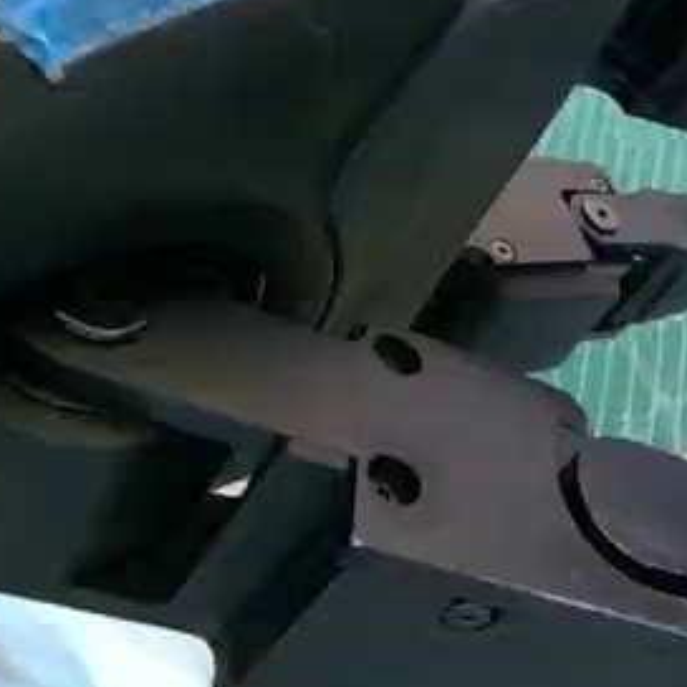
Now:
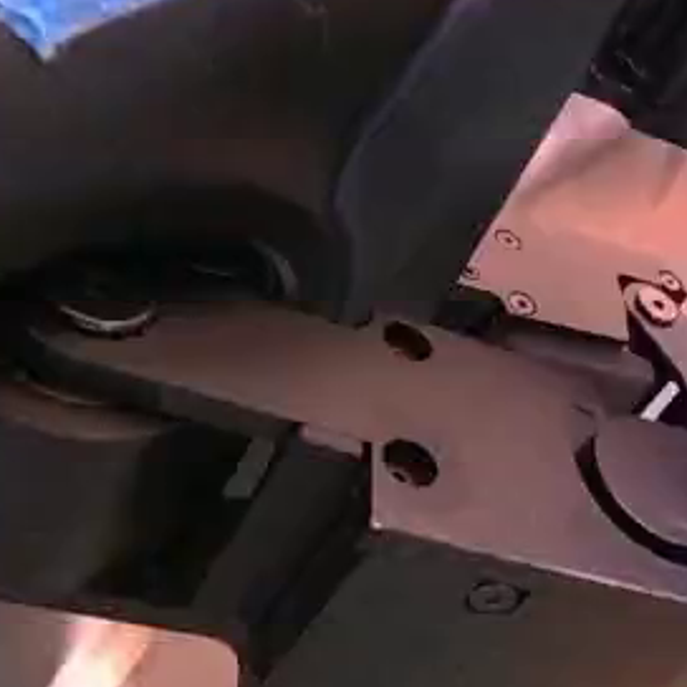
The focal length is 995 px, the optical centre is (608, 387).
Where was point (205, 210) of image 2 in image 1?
on the gripper
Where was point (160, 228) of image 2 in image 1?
on the gripper
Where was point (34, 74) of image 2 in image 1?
on the gripper
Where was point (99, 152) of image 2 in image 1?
on the gripper
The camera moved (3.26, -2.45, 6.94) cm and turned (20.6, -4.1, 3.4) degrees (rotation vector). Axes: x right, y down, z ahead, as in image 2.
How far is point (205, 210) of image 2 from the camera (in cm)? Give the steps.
Same point in image 1: it moves with the camera, so can't triangulate
Estimated depth ≈ 6.3 cm
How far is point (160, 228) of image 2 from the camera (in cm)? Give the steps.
Same point in image 1: it moves with the camera, so can't triangulate
Estimated depth ≈ 6.2 cm
